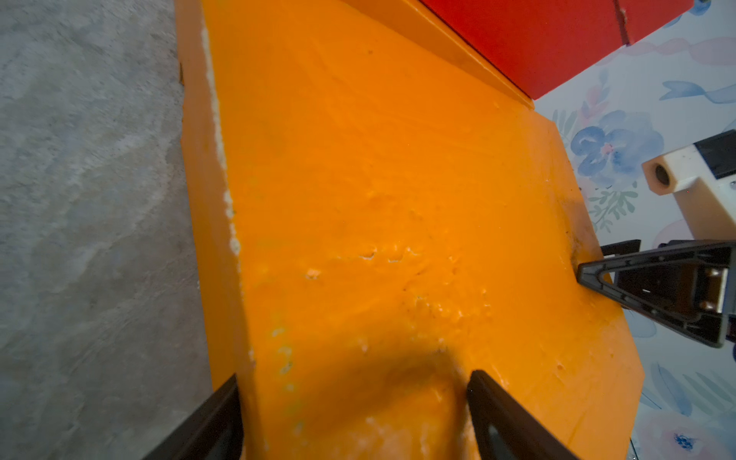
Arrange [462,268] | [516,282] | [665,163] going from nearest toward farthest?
[462,268], [516,282], [665,163]

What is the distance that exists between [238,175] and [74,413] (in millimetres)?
137

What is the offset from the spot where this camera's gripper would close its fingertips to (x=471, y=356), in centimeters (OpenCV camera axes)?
(4.2, -0.6, 0.6)

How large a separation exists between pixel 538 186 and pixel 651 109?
57.1 centimetres

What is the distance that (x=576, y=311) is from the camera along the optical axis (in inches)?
7.75

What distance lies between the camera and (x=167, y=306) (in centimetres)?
14.0

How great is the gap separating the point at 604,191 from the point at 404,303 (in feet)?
2.383

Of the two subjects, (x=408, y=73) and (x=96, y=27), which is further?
(x=96, y=27)

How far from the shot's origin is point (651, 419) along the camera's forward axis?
545mm

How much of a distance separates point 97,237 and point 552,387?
0.808ft

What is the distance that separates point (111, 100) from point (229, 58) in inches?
5.28

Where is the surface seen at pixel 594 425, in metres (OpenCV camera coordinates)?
(0.152, 0.118, 0.170)

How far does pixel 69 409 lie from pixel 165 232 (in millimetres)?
82

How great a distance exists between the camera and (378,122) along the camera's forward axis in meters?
0.102

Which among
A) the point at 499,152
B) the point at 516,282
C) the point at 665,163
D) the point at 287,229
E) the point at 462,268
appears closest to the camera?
the point at 287,229

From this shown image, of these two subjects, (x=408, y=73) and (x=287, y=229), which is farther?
(x=408, y=73)

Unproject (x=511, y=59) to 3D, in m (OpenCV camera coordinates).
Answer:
(0.125, -0.139, 0.218)

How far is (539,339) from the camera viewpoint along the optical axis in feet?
0.468

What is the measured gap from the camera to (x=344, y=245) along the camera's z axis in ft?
0.258

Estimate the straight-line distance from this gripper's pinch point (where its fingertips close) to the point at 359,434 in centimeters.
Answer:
2.7

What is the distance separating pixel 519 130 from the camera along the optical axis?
217 mm

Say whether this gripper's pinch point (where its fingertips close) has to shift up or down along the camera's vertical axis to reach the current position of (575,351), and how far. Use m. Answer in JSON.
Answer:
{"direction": "down", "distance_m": 0.024}

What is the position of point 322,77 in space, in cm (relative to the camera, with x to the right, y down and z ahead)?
(-1.4, -5.2, 9.0)

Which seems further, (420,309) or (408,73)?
(408,73)

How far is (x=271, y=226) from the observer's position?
68mm

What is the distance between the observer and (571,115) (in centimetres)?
61.4

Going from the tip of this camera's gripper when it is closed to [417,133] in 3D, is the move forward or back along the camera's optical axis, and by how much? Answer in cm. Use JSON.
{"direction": "forward", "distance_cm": 2.2}
